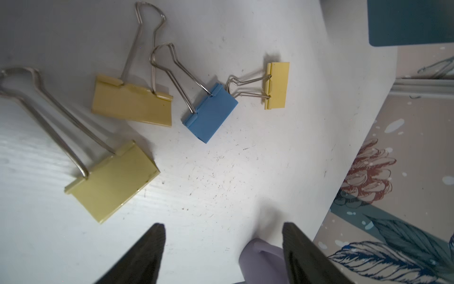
1. Suppose the blue binder clip at column 207, row 117 is dragged straight away from the pale yellow binder clip at column 106, row 185. Which way does it move in the camera's view, left or right?
right
2. If this shot were printed on clear film and looked at from the back, would the pale yellow binder clip at column 106, row 185 appear on the left or right of the blue binder clip at column 207, row 117?
right
